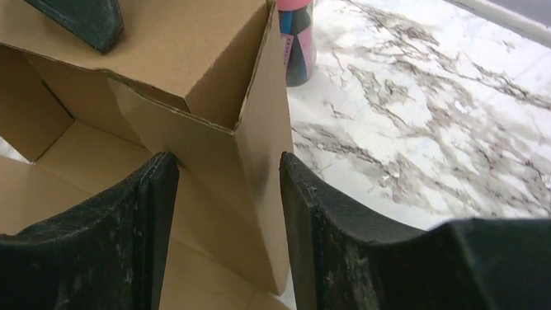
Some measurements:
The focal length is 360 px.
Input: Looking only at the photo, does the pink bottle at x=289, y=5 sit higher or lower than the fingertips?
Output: Higher.
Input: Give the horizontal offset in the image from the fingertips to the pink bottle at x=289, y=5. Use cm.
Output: Right 4.7 centimeters.
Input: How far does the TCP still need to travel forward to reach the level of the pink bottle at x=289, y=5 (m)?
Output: 0.177 meters.
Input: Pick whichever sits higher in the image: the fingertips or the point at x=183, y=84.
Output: The point at x=183, y=84.
